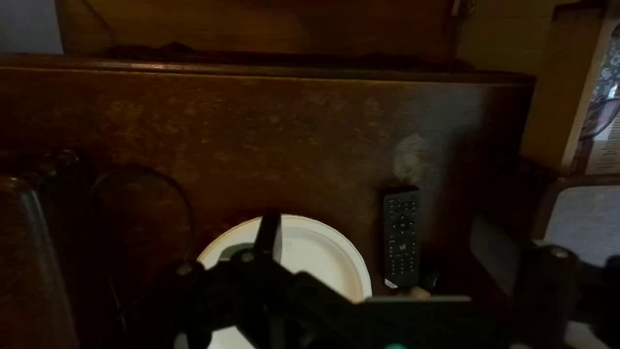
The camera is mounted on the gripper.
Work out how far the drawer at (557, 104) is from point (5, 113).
The distance is about 64.0cm.
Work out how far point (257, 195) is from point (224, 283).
The distance is about 36.0cm.
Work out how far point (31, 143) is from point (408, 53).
The distance is about 117.6cm.
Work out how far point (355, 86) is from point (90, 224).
The distance is about 36.4cm.
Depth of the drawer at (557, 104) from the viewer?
42.9cm or so.
